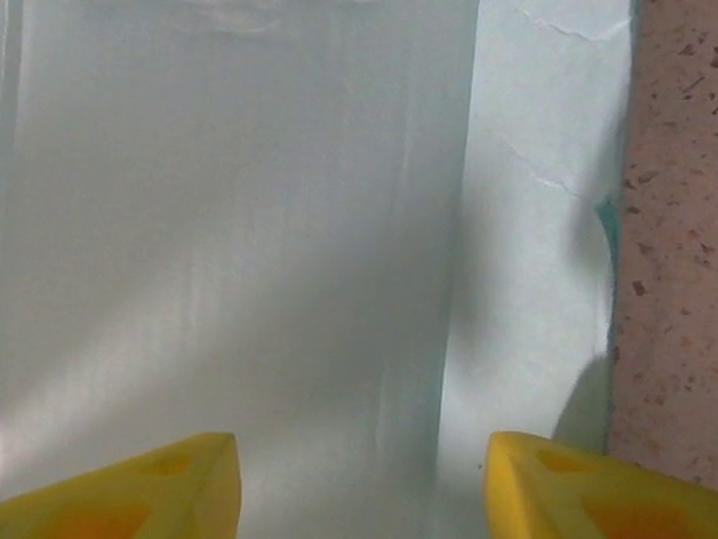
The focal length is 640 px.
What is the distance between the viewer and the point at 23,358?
5.66 inches

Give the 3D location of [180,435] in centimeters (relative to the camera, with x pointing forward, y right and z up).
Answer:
(13.9, -3.8, -3.5)

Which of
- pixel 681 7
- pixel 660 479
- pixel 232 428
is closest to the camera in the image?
pixel 660 479

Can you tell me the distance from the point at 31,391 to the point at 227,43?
0.291ft

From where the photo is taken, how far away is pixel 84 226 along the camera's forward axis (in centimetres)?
13.9

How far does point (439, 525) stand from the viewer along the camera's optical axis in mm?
132

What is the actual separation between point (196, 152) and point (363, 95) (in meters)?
0.037

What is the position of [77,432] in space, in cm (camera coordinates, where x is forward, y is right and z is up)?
(14.3, -6.2, -3.6)

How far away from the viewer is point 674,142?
119 mm

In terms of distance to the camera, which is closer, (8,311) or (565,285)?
(565,285)

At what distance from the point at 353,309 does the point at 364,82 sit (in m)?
0.046

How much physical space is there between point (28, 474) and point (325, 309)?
79 mm

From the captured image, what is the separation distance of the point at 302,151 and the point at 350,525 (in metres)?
0.078

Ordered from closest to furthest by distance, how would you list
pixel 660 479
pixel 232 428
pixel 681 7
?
pixel 660 479, pixel 681 7, pixel 232 428

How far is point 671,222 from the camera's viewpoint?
0.121 metres

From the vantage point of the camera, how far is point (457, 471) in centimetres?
13.0

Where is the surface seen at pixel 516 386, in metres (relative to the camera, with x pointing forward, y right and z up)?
(0.126, 0.031, -0.023)

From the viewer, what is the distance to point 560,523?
67 millimetres

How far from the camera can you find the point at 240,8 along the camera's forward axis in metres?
0.130

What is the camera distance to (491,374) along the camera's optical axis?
5.02 inches

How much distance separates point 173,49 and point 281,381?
0.074 metres

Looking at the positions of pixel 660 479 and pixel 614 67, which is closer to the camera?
pixel 660 479

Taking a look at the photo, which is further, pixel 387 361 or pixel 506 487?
pixel 387 361
